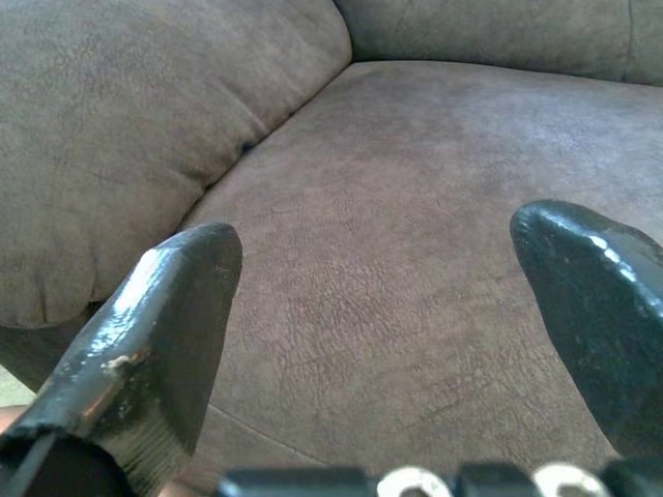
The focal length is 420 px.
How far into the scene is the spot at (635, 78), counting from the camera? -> approximately 19.2 in
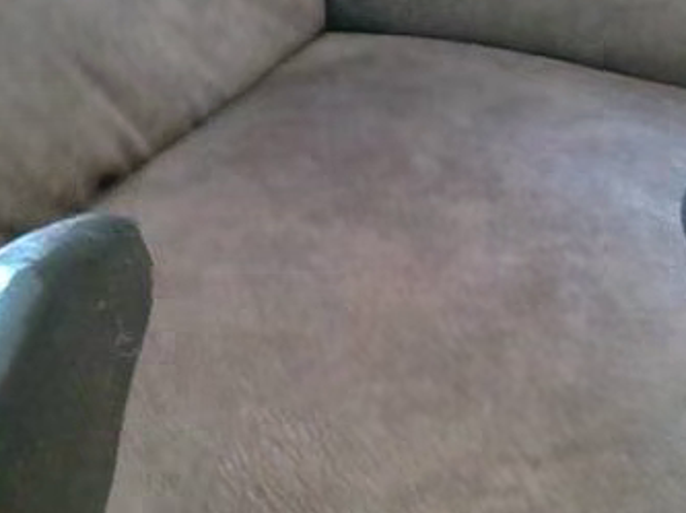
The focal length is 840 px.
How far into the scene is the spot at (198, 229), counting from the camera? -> approximately 14.0 in
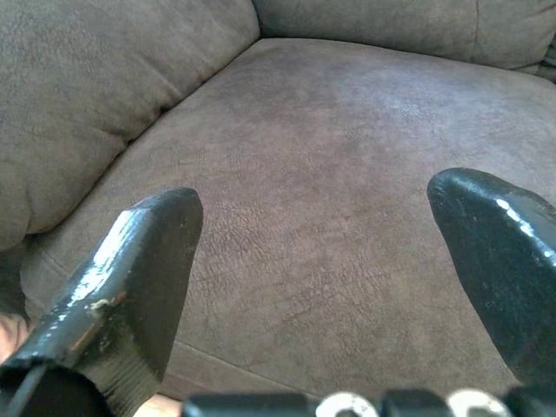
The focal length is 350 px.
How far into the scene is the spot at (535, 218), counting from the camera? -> approximately 2.6 in
